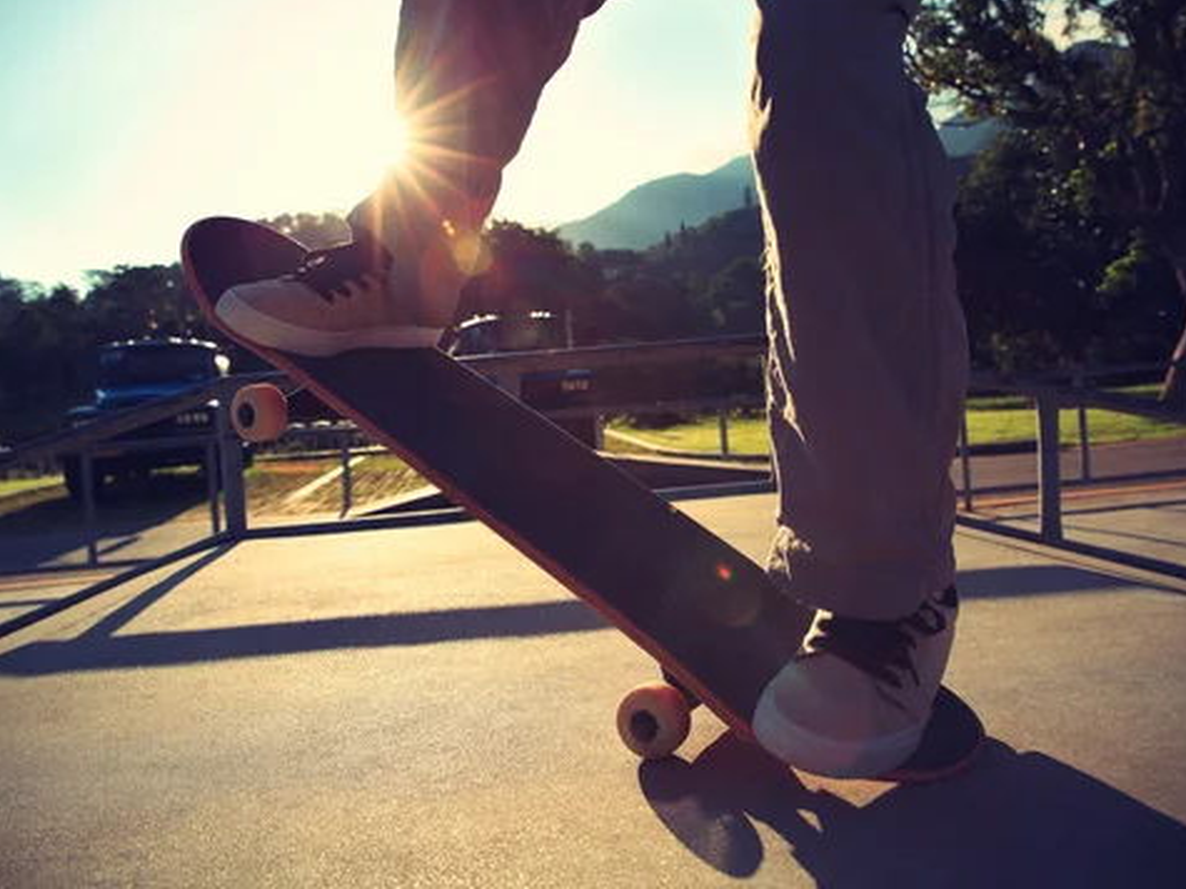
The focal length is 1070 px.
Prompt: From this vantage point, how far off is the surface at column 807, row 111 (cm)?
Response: 65.5

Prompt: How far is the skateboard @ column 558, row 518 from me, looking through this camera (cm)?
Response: 86.7

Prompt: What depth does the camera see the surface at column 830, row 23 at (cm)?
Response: 66.1

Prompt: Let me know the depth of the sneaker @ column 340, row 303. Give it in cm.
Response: 98.5

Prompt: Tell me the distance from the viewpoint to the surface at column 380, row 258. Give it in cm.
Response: 99.3

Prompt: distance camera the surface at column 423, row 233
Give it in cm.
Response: 100.3

